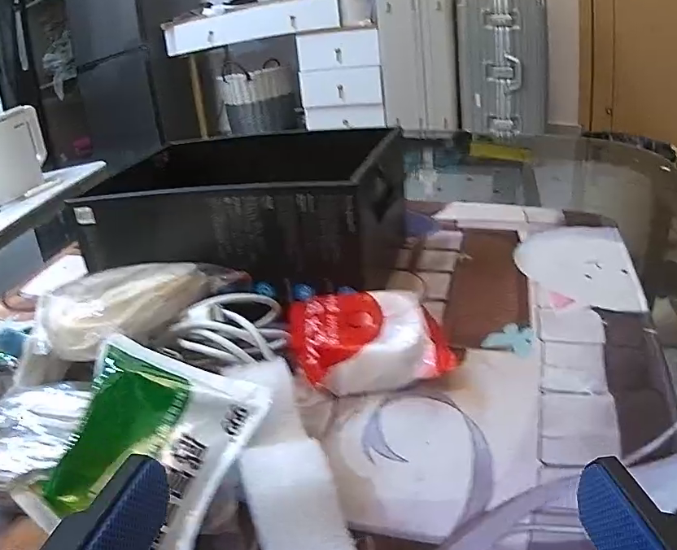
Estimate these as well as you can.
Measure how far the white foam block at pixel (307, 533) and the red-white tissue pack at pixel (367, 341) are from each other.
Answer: Approx. 0.095 metres
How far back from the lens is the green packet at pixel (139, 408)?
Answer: Approx. 0.145 metres
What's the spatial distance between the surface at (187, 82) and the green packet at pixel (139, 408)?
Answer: Approx. 2.514 metres
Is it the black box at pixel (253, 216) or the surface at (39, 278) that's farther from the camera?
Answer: The surface at (39, 278)
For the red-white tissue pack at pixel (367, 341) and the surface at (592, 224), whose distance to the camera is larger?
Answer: The surface at (592, 224)
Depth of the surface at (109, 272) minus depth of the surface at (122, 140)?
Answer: Approx. -2.137 metres
